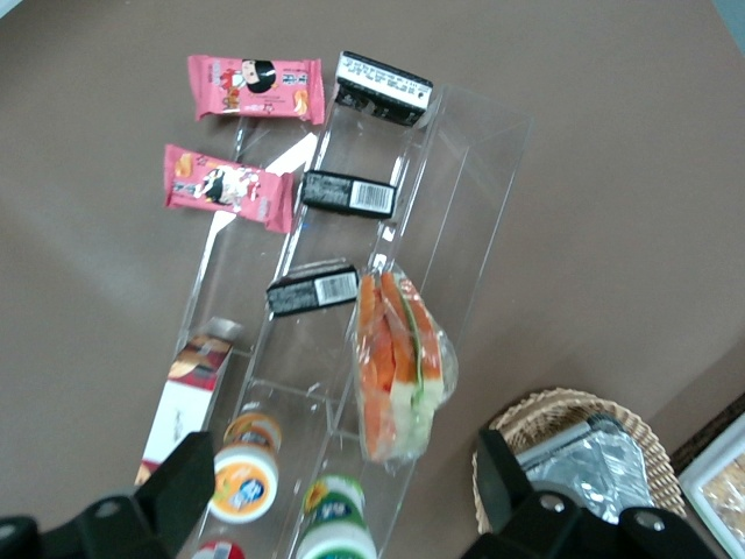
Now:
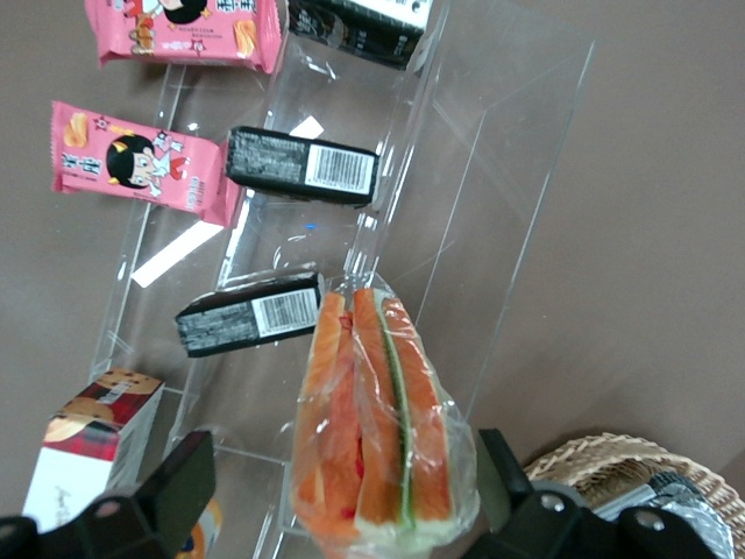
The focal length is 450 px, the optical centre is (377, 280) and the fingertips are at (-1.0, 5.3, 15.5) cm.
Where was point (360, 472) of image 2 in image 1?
[395, 363]
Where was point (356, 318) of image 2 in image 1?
[383, 290]
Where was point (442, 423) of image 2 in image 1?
[438, 340]
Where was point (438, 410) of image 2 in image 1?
[435, 335]
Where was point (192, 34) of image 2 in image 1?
[265, 100]
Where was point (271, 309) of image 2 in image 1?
[327, 286]
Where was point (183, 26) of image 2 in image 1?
[259, 94]
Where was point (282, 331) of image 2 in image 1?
[333, 300]
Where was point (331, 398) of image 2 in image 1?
[373, 331]
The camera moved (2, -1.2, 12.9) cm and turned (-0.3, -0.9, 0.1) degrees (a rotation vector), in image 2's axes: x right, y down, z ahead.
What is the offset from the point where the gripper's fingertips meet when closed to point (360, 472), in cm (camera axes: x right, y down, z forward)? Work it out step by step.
In image 1: (395, 363)
Lens distortion: small
Without the rotation = (395, 363) rotated by (0.3, 0.9, -0.1) degrees = (402, 361)
Shift in y = 361 - 472 = -111 px
Pixels from centre = 361 - 280 = 81 px
Depth = (focal length * move down - pixels from centre * move ahead) / shift = (450 * (-1.2) - 81 * 12.9) / (-111) = (-540 - 1044.9) / (-111) = -1584.9 / (-111) = 14.3 cm
Right of the camera = (x - centre x) * depth / focal length = (360 - 377) * 14.3 / 450 = -0.5 cm
Down from the camera = (y - centre y) * depth / focal length = (472 - 280) * 14.3 / 450 = 6.1 cm
Offset = (right, down, depth) - fingertips = (-0.5, 6.1, 14.3) - (-1.0, 5.3, 15.5) = (0.5, 0.8, -1.2) cm
Is that point where the fingertips would close? yes
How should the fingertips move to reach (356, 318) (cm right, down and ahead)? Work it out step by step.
In image 1: (383, 290)
Lens distortion: small
Without the rotation = (383, 290) rotated by (0.3, 0.9, -0.1) degrees = (390, 288)
Shift in x = 390 - 356 = 34 px
Pixels from centre = 390 - 377 = 13 px
Depth = (focal length * move right - pixels from centre * move ahead) / shift = (450 * 2 - 13 * 12.9) / 34 = (900 - 167.7) / 34 = 732.3 / 34 = 21.5 cm
Right of the camera = (x - centre x) * depth / focal length = (356 - 377) * 21.5 / 450 = -1.0 cm
Down from the camera = (y - centre y) * depth / focal length = (318 - 280) * 21.5 / 450 = 1.8 cm
Offset = (right, down, depth) - fingertips = (-1.0, 1.8, 21.5) - (-1.0, 5.3, 15.5) = (0.0, -3.5, 6.0) cm
Is that point where the fingertips would close? no
